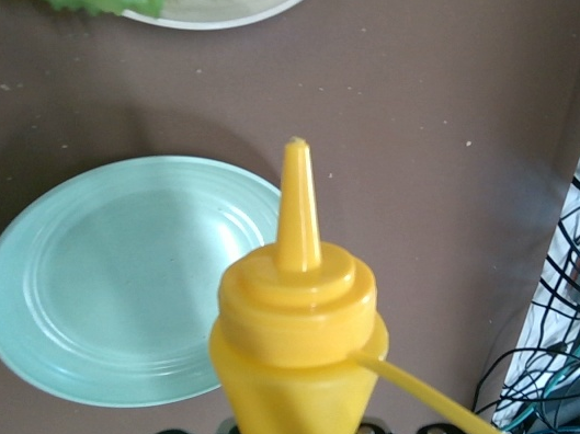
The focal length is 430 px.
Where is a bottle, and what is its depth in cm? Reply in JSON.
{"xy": [297, 309], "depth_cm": 8.9}
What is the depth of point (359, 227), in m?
0.35
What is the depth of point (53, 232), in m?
0.23
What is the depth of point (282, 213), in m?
0.09
